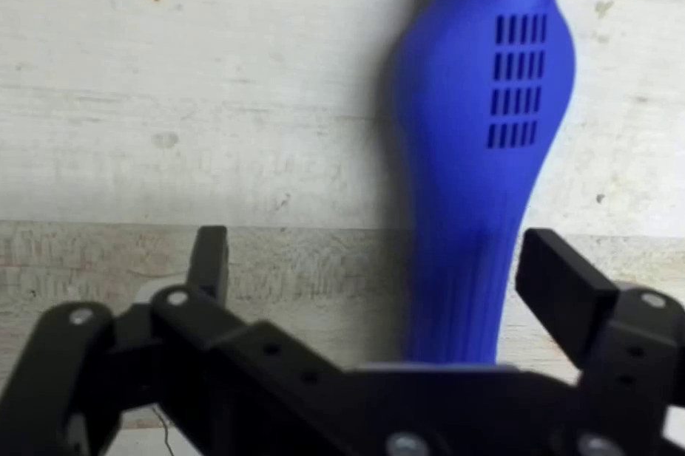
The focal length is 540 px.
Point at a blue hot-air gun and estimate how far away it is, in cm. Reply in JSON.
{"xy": [485, 70], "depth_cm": 15.8}
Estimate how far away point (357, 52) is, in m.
0.183
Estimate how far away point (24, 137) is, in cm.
17.6
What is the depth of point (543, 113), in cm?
16.6
